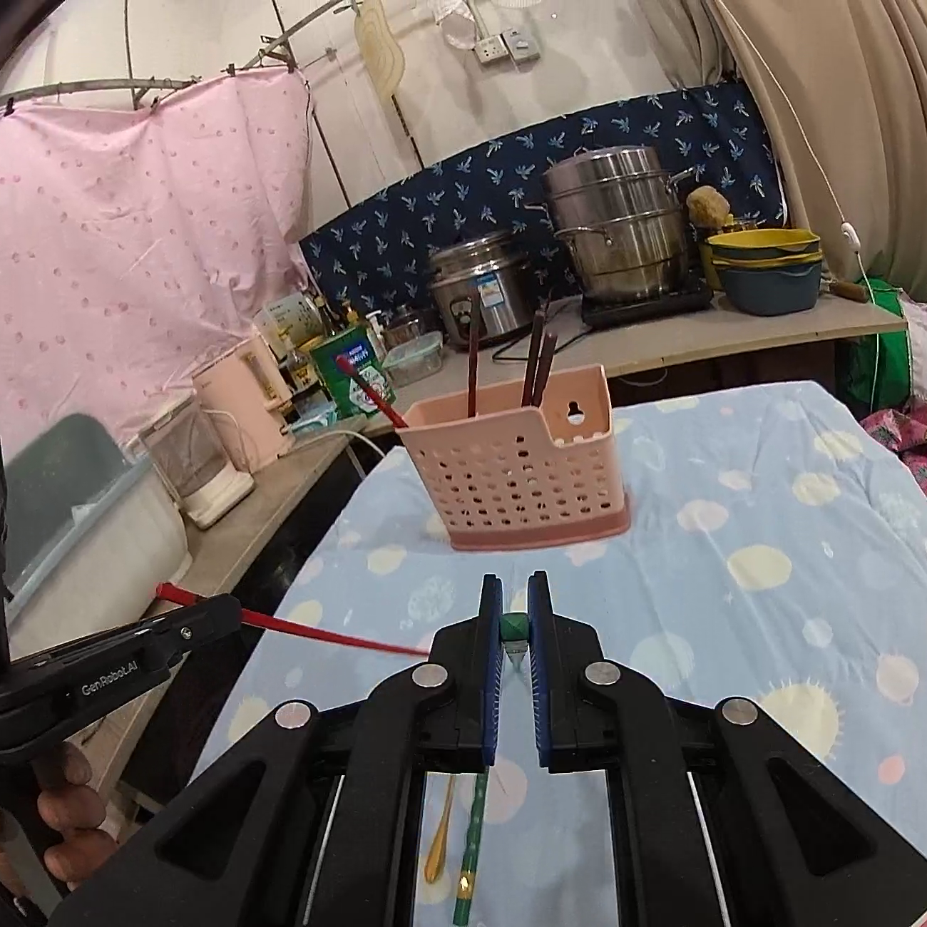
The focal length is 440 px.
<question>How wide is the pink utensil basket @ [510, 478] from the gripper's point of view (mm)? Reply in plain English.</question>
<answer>To fit around the pink utensil basket @ [510, 478], the fingers should spread 180 mm.</answer>
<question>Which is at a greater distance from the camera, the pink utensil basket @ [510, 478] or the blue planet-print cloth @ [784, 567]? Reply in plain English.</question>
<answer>Looking at the pink utensil basket @ [510, 478] and the blue planet-print cloth @ [784, 567], the one further back is the pink utensil basket.</answer>
